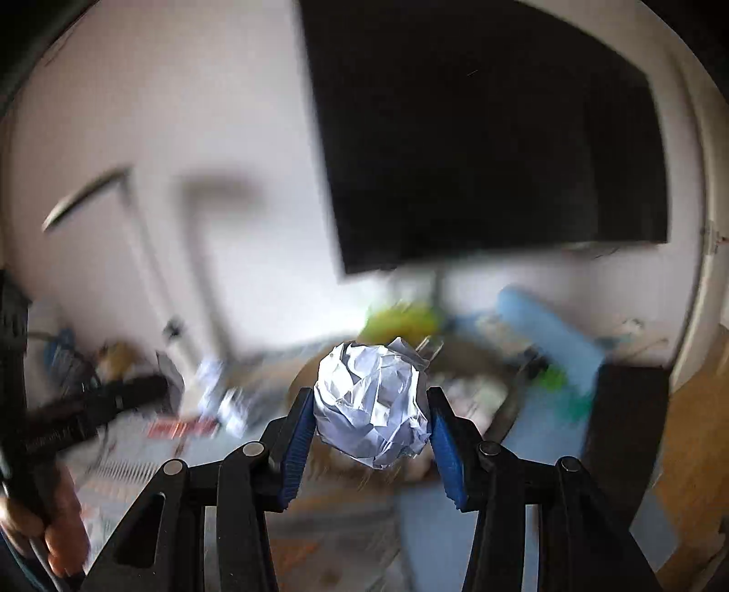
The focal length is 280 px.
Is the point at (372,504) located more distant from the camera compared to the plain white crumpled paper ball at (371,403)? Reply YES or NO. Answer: YES.
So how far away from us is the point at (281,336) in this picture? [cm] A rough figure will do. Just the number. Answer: 55
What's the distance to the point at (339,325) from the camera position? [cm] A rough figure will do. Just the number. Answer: 56
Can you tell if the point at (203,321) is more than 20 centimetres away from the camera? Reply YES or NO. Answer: YES.
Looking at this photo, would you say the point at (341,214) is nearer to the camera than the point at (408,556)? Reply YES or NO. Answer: NO.
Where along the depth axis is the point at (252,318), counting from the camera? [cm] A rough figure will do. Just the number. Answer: 53
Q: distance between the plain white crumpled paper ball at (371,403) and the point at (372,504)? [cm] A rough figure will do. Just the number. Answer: 22
